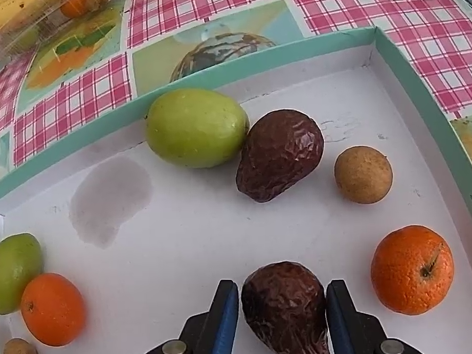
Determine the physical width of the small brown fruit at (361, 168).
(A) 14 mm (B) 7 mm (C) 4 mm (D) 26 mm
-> D
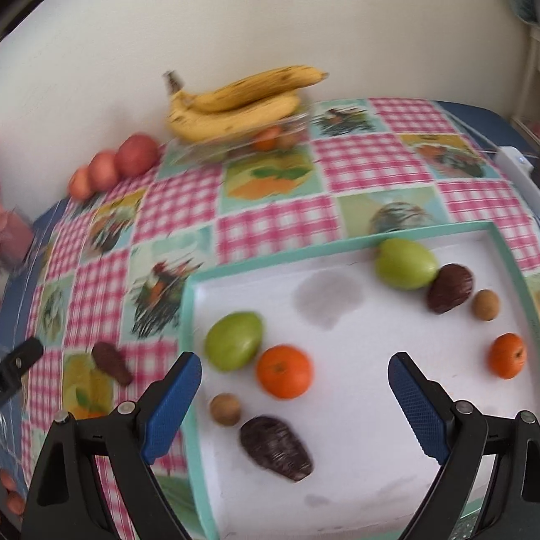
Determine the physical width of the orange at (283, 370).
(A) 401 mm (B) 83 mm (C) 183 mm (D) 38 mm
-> D
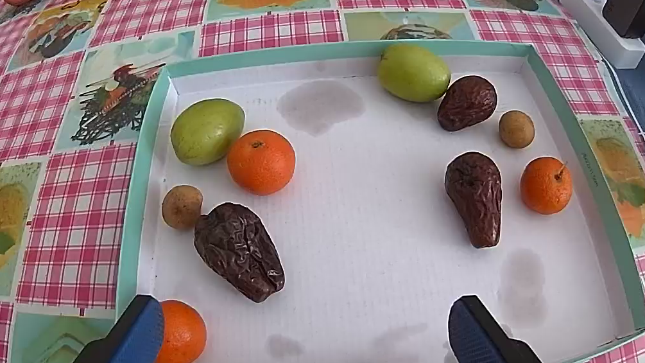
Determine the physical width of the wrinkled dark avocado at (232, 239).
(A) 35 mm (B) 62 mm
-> A
